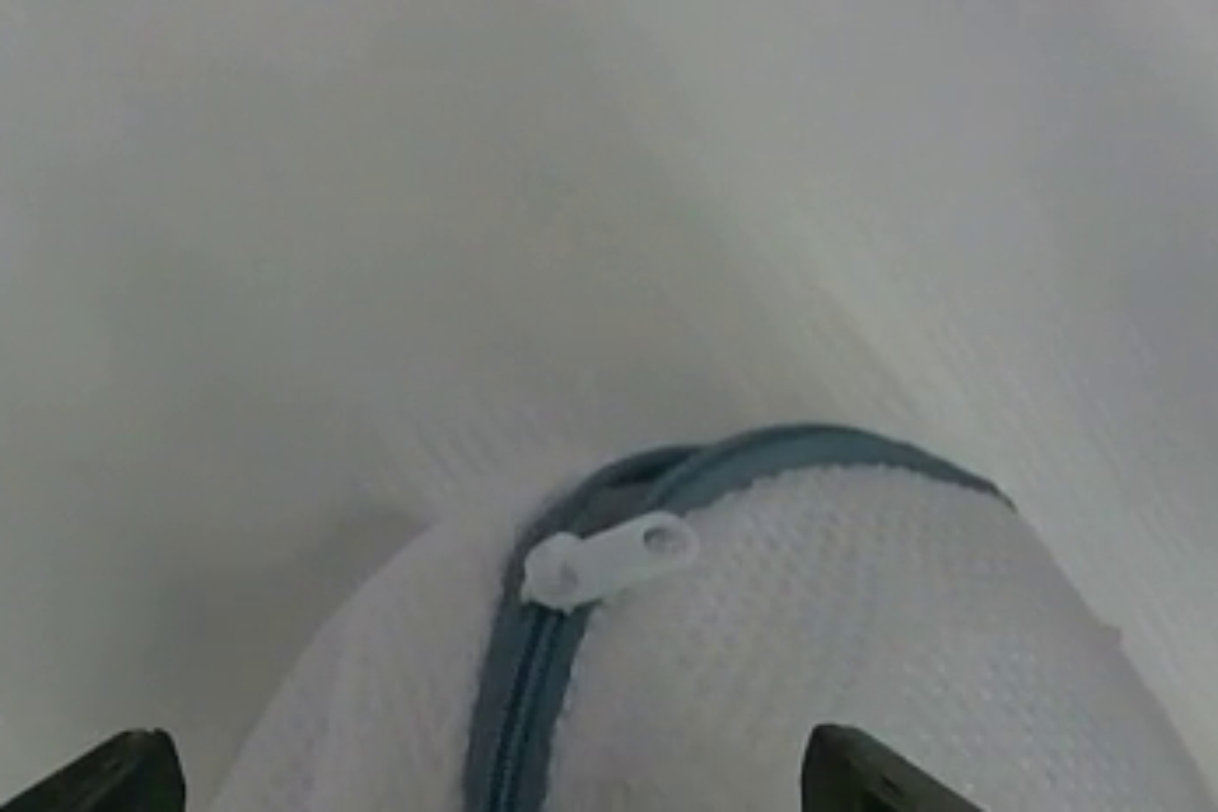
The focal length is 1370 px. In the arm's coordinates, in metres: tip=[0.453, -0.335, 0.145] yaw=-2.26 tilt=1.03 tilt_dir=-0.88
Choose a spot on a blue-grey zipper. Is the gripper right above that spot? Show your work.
Blue-grey zipper: pixel (673, 481)
Where the gripper would land: (300, 768)
Offset right in the picture: about 0.034 m
Offset up in the picture: about 0.038 m
Picture right, in the arm's axes = (cos(yaw), sin(yaw)) = (cos(-2.26), sin(-2.26)) = (-0.636, -0.772)
Picture up, in the arm's axes = (-sin(yaw), cos(yaw)) = (0.772, -0.636)
Move = offset right * picture right + offset up * picture up = 0.034 * (-0.636, -0.772) + 0.038 * (0.772, -0.636) = (0.008, -0.050) m
Goal = tip + move = (0.453, -0.335) + (0.008, -0.050) = (0.461, -0.385) m
Distance to move = sqrt(0.008^2 + (-0.050)^2) = 0.051 m
Lined up (within 0.02 m)? 0.051 >= 0.02, so no
